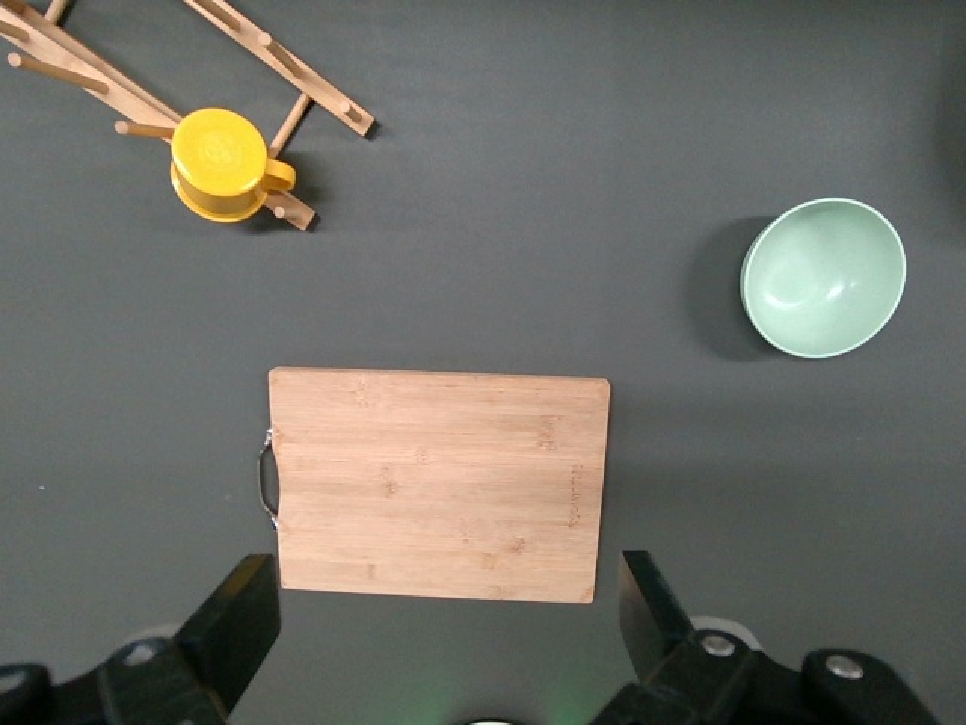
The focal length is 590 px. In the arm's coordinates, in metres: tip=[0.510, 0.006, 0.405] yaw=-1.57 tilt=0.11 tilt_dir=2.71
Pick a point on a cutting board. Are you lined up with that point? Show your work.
Cutting board: pixel (430, 484)
Spot straight below the gripper: (496, 353)
Offset right in the picture ≈ -0.067 m
Offset up in the picture ≈ -0.129 m
Picture right, in the arm's axes = (cos(yaw), sin(yaw)) = (cos(-1.57), sin(-1.57)) = (0.001, -1.000)
Picture up, in the arm's axes = (-sin(yaw), cos(yaw)) = (1.000, 0.001)
Move = offset right · picture right + offset up · picture up = -0.067 · (0.001, -1.000) + (-0.129) · (1.000, 0.001) = (-0.129, 0.067) m
New position = tip + move = (0.510, 0.006) + (-0.129, 0.067) = (0.381, 0.073) m
Length of the move = √((-0.129)² + 0.067²) = 0.145 m
Lined up (within 0.02 m)? 0.145 ≥ 0.02, so no
